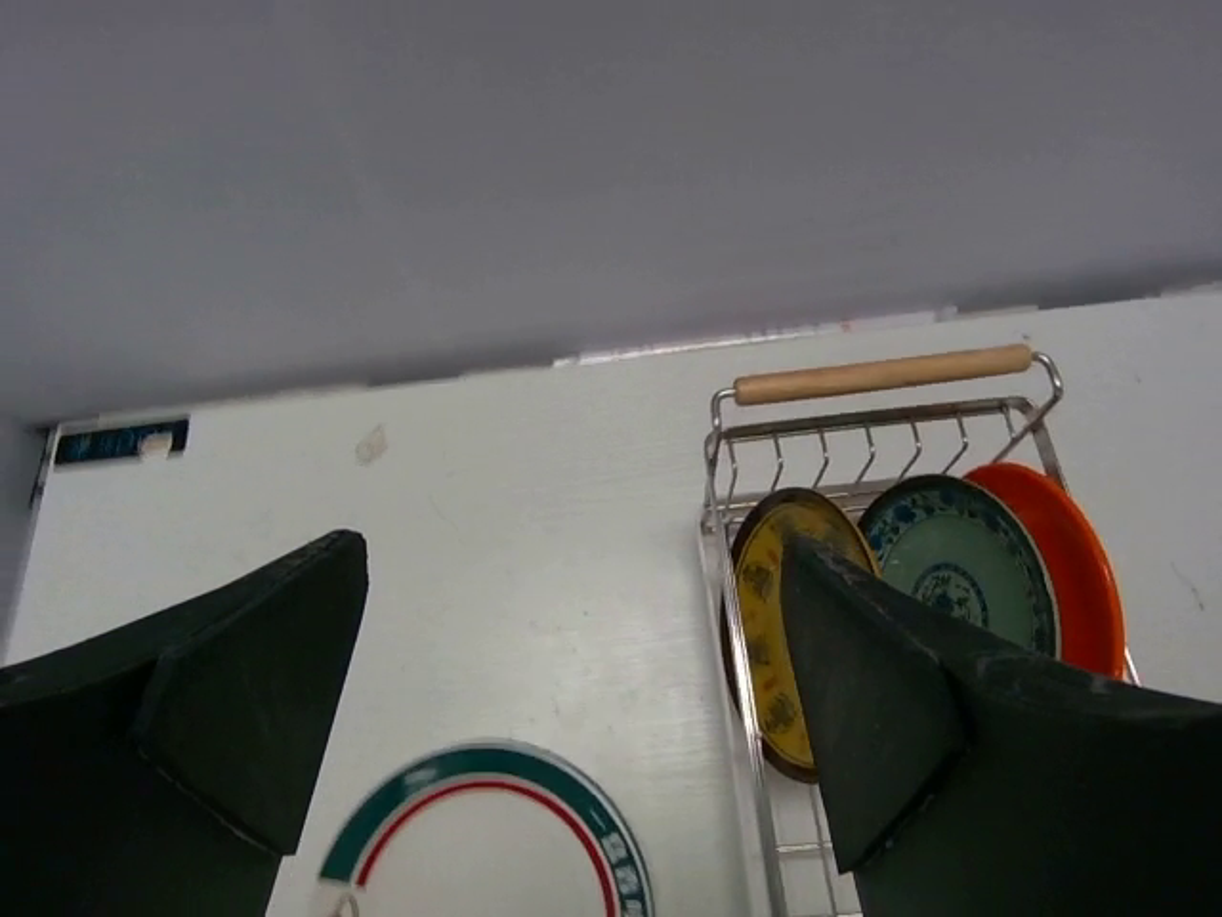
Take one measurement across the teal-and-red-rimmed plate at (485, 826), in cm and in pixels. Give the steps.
True size ≈ 17.7 cm
Edges: (342, 829), (629, 829)
Size in the image = 629 − 342 = 287 px
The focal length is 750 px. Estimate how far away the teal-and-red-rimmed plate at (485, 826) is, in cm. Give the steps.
Distance from the camera = focal length × true size / size in the image = 750 × 17.7 / 287 = 46.3 cm
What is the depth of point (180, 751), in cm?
8.5
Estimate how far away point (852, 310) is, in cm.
58.2
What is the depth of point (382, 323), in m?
0.547
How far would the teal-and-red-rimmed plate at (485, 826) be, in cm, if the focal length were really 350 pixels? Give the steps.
Distance from the camera = focal length × true size / size in the image = 350 × 17.7 / 287 = 21.6 cm
